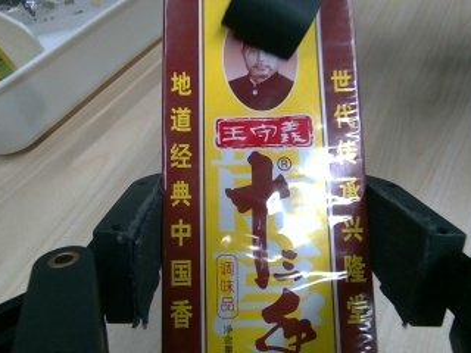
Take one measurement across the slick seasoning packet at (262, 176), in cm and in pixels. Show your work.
Actual size ≈ 5.1 cm
Opposite edges: (164, 176), (364, 176)
Size in the image = 364 − 164 = 200 px
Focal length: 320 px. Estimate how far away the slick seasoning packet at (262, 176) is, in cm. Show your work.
Distance from the camera = focal length × actual size / size in the image = 320 × 5.1 / 200 = 8.2 cm
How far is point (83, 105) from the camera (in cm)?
22.1
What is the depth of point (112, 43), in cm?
20.9
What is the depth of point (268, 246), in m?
0.078
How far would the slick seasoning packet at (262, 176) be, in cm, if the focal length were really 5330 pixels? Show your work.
Distance from the camera = focal length × actual size / size in the image = 5330 × 5.1 / 200 = 135.9 cm
